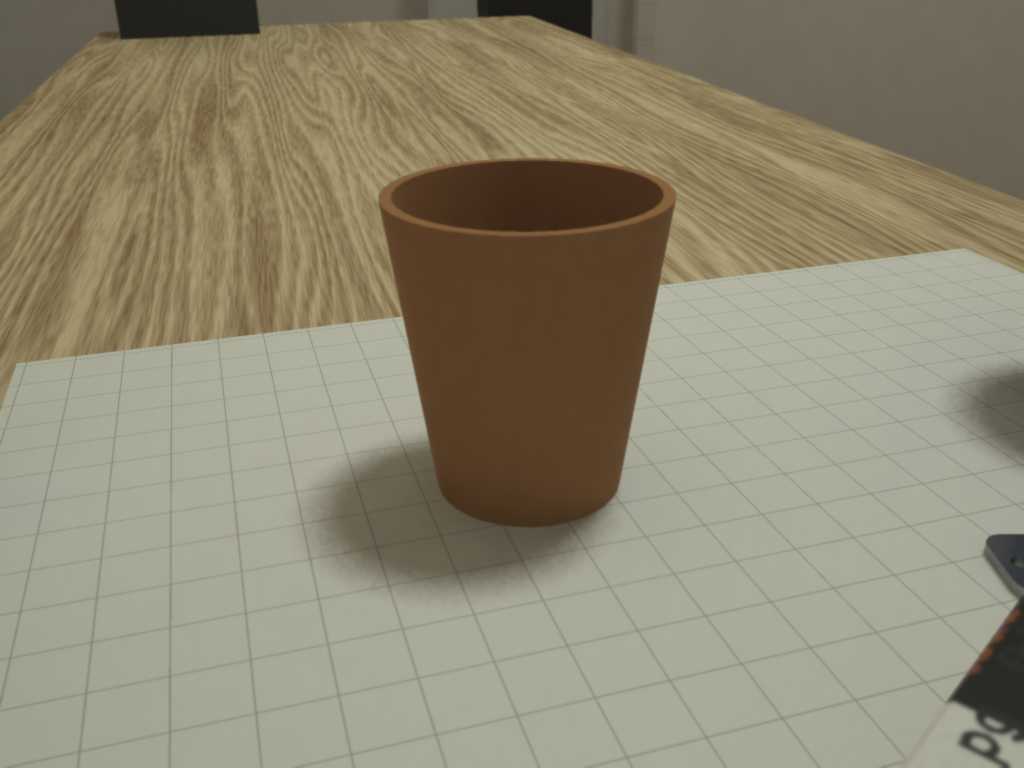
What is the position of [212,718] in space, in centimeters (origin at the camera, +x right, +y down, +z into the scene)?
(-5.9, 6.6, 19.8)

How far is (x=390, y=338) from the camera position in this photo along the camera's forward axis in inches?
14.61

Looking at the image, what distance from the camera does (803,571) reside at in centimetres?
23.9

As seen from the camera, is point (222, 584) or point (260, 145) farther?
point (260, 145)

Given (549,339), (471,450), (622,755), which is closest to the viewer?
(622,755)

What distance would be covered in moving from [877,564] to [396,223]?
14.0 cm

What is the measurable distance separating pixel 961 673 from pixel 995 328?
0.20 m

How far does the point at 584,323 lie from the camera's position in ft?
0.75

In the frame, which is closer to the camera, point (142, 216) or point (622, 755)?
point (622, 755)

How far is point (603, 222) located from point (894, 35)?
2770 millimetres

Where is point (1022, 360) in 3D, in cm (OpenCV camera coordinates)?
(17.7, -0.8, 34.7)

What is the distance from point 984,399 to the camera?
1.050 ft

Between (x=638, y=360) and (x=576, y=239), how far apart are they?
0.151 ft

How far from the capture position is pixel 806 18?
275.3 centimetres

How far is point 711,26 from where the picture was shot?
284.7cm

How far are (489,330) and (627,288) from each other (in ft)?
0.11

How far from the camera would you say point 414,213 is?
0.856ft

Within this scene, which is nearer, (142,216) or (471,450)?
(471,450)

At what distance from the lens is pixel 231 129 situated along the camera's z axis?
728 mm

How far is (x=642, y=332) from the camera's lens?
24.4cm

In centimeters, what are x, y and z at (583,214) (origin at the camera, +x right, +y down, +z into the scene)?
(2.0, -4.7, 27.6)

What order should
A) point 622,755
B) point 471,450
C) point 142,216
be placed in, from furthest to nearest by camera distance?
point 142,216
point 471,450
point 622,755

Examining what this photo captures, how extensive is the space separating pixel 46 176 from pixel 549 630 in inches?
20.26
